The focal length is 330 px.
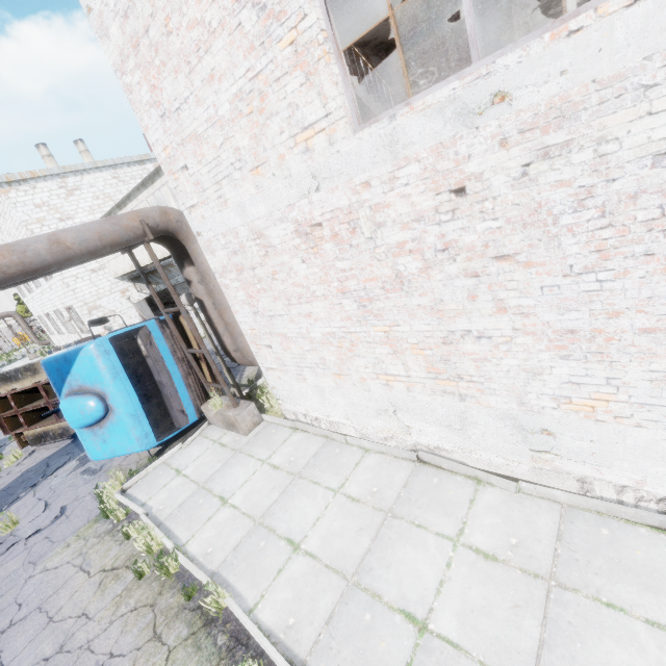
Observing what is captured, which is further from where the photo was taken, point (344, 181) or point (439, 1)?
point (439, 1)

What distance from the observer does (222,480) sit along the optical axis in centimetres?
682

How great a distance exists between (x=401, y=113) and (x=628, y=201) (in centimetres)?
208

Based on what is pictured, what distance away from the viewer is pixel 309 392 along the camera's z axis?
22.3ft

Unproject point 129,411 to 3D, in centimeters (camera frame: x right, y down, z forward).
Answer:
(-468, 181, 766)

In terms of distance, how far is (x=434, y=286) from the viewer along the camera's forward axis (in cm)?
395

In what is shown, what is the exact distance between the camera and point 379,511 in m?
4.89

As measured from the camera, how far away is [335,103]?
357 centimetres

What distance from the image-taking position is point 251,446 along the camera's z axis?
751 cm

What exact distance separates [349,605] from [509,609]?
175cm

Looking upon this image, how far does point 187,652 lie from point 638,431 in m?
5.75

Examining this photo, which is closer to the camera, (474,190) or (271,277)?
(474,190)

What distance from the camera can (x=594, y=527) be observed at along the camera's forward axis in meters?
3.80

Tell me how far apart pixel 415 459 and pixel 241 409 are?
4.32 meters

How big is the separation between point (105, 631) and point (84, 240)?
6019 mm

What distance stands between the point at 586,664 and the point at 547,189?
163 inches

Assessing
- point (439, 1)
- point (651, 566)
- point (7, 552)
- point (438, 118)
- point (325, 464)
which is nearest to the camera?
point (438, 118)

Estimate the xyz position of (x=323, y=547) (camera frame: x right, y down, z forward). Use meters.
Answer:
(-0.14, 3.04, 4.71)

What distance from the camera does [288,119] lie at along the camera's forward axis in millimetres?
3996

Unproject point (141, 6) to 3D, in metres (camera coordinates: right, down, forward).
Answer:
(-2.58, -4.38, 4.47)

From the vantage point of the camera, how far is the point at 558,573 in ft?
11.6

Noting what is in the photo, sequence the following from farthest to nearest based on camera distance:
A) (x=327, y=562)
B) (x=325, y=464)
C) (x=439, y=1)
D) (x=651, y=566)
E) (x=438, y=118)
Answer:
1. (x=439, y=1)
2. (x=325, y=464)
3. (x=327, y=562)
4. (x=651, y=566)
5. (x=438, y=118)

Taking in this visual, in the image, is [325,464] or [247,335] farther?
[247,335]
